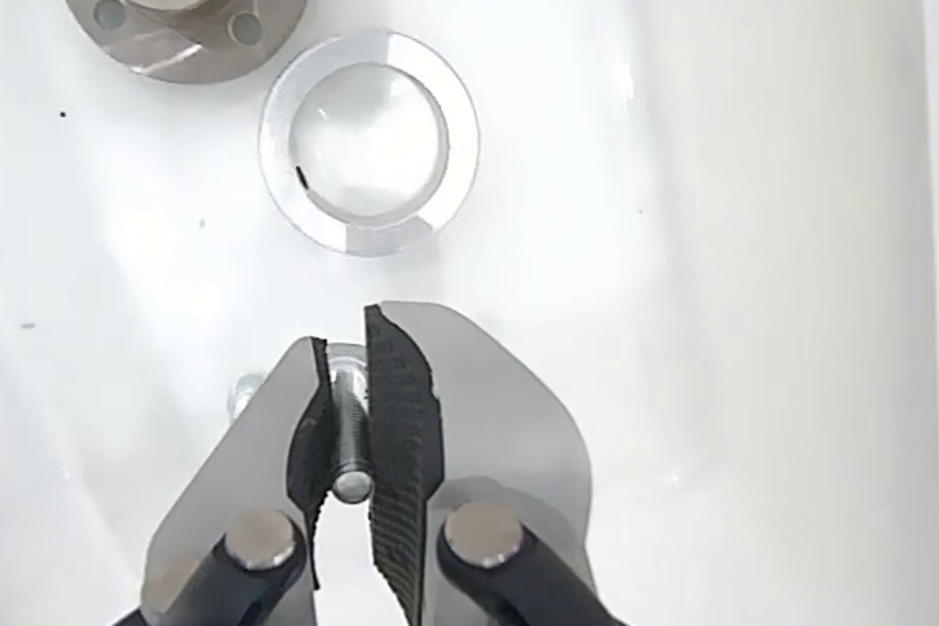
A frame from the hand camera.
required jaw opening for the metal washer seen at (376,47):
0.050 m
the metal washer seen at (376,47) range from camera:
0.167 m
